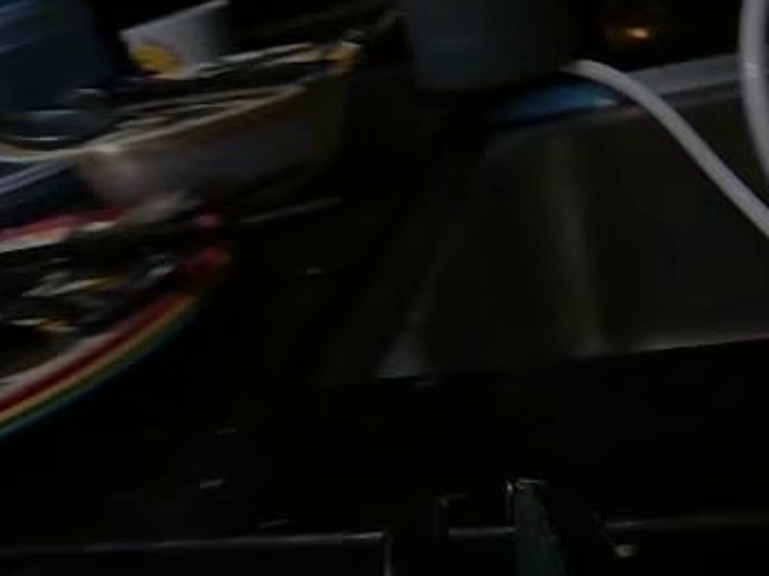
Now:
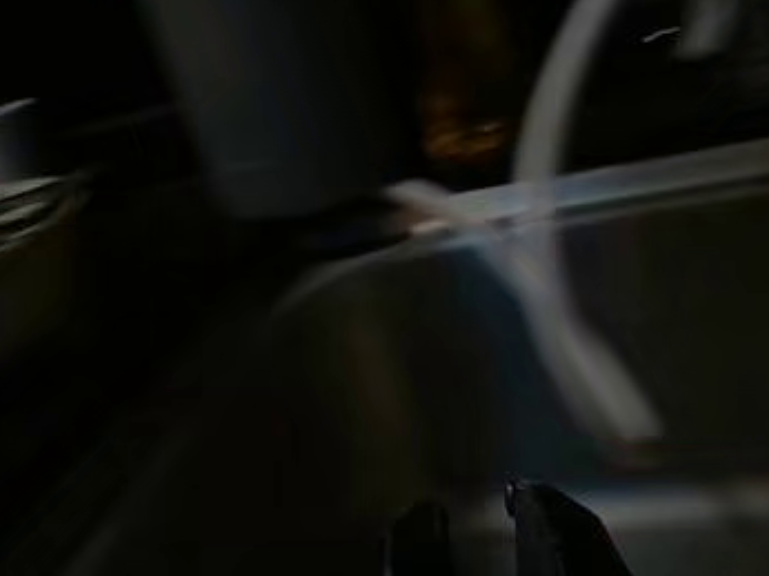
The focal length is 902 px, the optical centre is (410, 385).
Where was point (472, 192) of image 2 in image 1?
[646, 70]
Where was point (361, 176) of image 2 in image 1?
[550, 54]
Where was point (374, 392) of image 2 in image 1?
[563, 237]
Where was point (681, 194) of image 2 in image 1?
out of view
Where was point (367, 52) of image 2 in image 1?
out of view
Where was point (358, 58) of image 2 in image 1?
out of view
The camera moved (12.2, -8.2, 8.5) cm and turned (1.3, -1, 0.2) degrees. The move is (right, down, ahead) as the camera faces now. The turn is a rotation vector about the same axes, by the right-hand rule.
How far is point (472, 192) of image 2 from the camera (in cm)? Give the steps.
Match in image 1: (646, 70)
Lens distortion: small
Without the rotation = (646, 70) rotated by (-1.3, 1, -0.2) degrees = (660, 91)
Parallax in x = 660 - 472 = 188 px
Pixels from centre = 660 - 410 = 250 px
Depth = (focal length * move right - pixels from centre * move ahead) / parallax = (902 * 12.2 - 250 * 8.5) / 188 = (11004.4 - 2125) / 188 = 8879.4 / 188 = 47.2 cm
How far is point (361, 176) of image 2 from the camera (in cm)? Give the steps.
Match in image 1: (550, 54)
Lens distortion: small
Without the rotation = (550, 54) rotated by (-1.3, 1, -0.2) degrees = (564, 76)
Parallax in x = 564 - 361 = 203 px
Pixels from centre = 564 - 410 = 154 px
Depth = (focal length * move right - pixels from centre * move ahead) / parallax = (902 * 12.2 - 154 * 8.5) / 203 = (11004.4 - 1309) / 203 = 9695.4 / 203 = 47.8 cm
